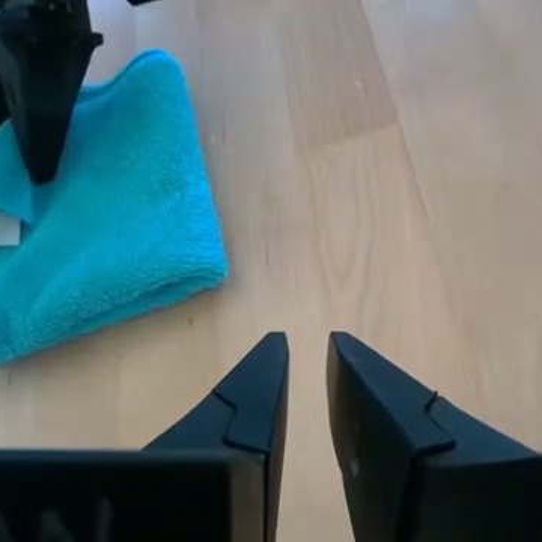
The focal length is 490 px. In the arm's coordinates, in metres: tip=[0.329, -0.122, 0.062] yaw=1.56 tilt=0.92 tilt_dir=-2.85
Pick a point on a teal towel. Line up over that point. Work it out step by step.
Teal towel: at (116, 255)
Where the gripper would land: (367, 427)
Offset right in the image ~ -0.099 m
Offset up in the image ~ 0.077 m
Image right, in the arm's axes = (cos(yaw), sin(yaw)) = (cos(1.56), sin(1.56)) = (0.011, 1.000)
Image up, in the arm's axes = (-sin(yaw), cos(yaw)) = (-1.000, 0.011)
Move = offset right * image right + offset up * image up = -0.099 * (0.011, 1.000) + 0.077 * (-1.000, 0.011) = (-0.078, -0.098) m
Target = tip + move = (0.329, -0.122) + (-0.078, -0.098) = (0.251, -0.220) m
Length of the move = sqrt((-0.078)**2 + (-0.098)**2) = 0.125 m
Lined up before moving (within 0.02 m)? 0.125 >= 0.02, so no
